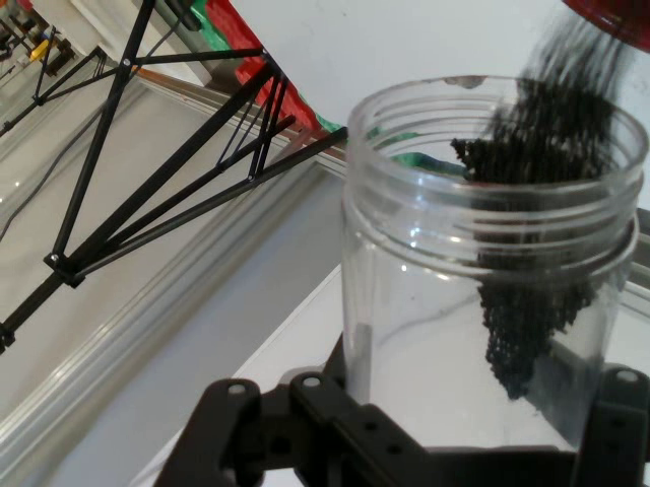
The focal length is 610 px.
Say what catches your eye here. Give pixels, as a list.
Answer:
- clear jar [477,304]

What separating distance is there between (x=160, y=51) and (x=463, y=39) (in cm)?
109.9

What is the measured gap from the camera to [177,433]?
35.20 inches

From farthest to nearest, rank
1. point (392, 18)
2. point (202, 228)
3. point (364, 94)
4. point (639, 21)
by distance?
point (202, 228), point (364, 94), point (392, 18), point (639, 21)

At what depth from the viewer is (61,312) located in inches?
58.29

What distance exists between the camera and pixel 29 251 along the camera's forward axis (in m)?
2.15

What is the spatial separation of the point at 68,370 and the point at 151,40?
71.7 centimetres

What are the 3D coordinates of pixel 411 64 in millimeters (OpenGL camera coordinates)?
(70, 145, -496)

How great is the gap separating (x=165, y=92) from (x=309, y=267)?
5.077 ft

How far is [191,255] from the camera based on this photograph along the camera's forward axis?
110.5cm

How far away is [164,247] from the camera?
1318 millimetres

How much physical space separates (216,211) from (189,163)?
0.50m

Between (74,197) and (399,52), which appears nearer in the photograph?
(399,52)

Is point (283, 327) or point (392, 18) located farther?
point (283, 327)

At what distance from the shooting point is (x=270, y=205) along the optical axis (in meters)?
1.14

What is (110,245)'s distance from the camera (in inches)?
35.07

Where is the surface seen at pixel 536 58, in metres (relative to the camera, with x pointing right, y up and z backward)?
(0.125, 0.110, -0.366)

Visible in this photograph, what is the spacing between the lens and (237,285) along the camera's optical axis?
107.8 cm
